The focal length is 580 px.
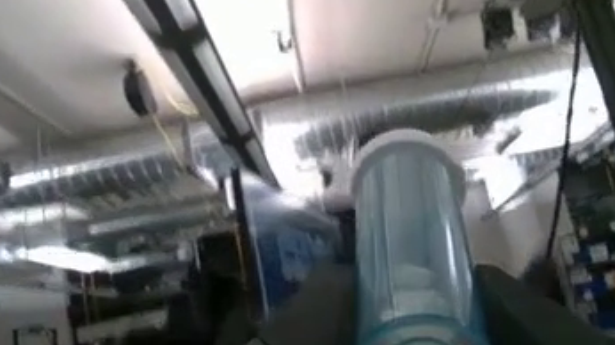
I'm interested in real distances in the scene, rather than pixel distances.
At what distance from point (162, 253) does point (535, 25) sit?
3.984 meters

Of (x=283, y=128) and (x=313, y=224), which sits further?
(x=283, y=128)

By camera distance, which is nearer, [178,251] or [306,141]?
[306,141]

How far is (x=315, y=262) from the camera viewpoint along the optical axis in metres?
1.361

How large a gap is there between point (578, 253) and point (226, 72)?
14.114 feet

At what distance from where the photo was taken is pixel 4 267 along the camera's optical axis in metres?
5.458

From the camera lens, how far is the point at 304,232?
132.7 centimetres

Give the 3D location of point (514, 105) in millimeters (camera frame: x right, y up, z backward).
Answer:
(1732, 556, -4676)

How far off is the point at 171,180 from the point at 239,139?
1927 millimetres

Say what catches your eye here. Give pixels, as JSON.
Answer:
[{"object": "clear blue bottle", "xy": [415, 296]}]

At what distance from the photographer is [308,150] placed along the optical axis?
4858 millimetres

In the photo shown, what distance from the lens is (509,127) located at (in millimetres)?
4957

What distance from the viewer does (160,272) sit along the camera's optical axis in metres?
5.743

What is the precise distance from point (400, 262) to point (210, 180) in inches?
194.40

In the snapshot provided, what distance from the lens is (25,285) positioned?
546.3 centimetres

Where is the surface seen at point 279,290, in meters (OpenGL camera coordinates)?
(-0.049, -0.223, -1.089)

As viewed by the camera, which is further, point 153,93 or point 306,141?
point 306,141

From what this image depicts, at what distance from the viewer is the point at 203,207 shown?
558.8cm
